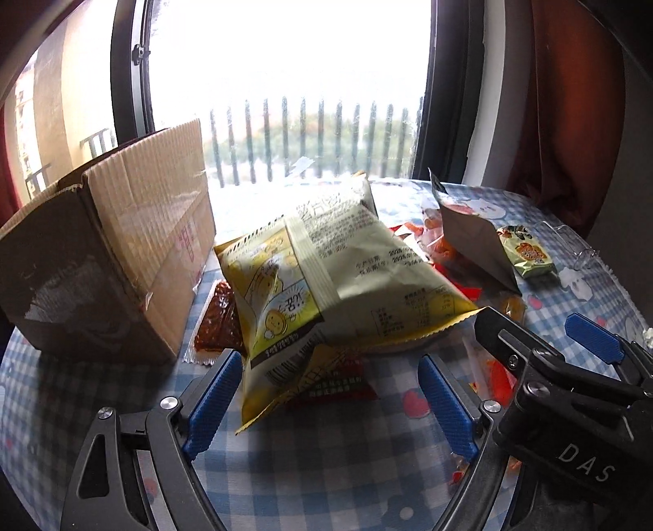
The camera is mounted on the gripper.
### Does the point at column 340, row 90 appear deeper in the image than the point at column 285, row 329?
yes

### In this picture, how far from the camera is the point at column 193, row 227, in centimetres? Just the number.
21.5

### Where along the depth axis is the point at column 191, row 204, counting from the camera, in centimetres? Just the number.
20.4

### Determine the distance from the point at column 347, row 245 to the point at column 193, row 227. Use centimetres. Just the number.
17.0

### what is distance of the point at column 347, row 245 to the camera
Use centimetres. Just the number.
12.8

